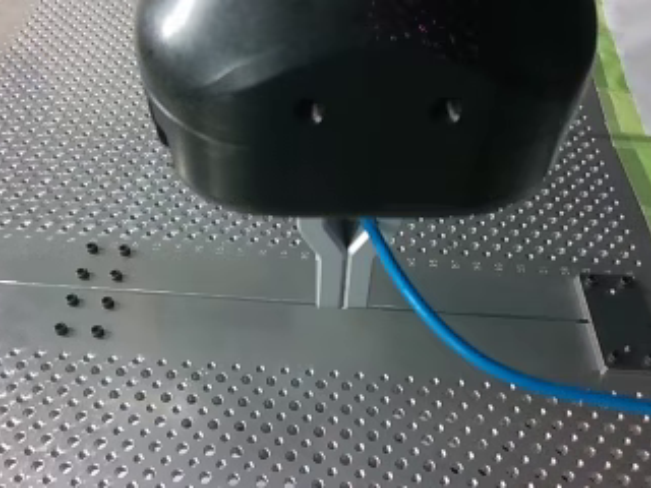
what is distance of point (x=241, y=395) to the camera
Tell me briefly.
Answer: The z-distance from the camera to point (x=241, y=395) is 0.476 m.
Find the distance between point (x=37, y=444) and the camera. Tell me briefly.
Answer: Looking through the camera, point (x=37, y=444) is about 0.440 m away.
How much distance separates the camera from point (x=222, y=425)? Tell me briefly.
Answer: Judging by eye, point (x=222, y=425) is 0.458 m from the camera.
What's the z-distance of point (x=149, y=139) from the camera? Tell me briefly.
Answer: The image puts point (x=149, y=139) at a depth of 0.676 m.
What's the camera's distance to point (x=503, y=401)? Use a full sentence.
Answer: From the viewpoint of this photo, point (x=503, y=401) is 0.487 m away.
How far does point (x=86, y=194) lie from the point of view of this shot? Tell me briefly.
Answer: The z-distance from the camera to point (x=86, y=194) is 0.615 m.
